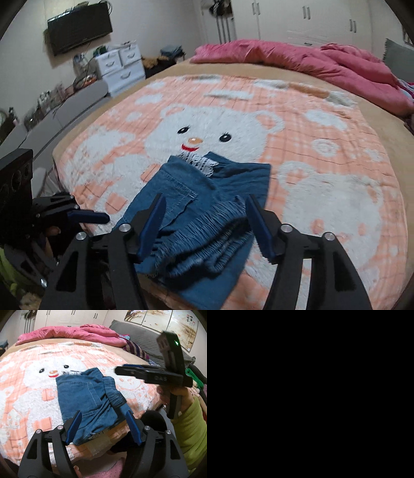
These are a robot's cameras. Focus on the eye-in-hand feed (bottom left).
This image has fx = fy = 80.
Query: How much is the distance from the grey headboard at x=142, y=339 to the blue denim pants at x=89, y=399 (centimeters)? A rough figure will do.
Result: 162cm
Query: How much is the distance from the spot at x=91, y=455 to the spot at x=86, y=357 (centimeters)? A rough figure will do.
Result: 47cm
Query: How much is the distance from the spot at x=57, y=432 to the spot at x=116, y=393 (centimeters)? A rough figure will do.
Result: 14cm
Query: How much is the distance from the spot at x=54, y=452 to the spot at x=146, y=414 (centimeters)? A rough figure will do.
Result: 30cm
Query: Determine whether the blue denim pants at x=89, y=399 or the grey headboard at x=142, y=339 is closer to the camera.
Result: the blue denim pants
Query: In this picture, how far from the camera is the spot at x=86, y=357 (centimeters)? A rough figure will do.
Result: 44cm
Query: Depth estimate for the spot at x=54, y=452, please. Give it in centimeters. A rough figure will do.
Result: 4cm
